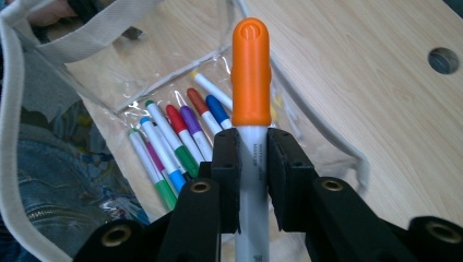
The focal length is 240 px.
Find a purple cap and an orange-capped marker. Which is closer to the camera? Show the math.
Purple cap: at (187, 114), depth ~ 34.0 cm
Orange-capped marker: at (251, 73), depth ~ 10.6 cm
Depths: 10.6 < 34.0
Closer to the camera: orange-capped marker
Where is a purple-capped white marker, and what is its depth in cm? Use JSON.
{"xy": [194, 129], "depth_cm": 33.4}
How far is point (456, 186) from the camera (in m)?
0.332
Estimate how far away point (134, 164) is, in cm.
33.8
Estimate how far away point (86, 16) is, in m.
0.344
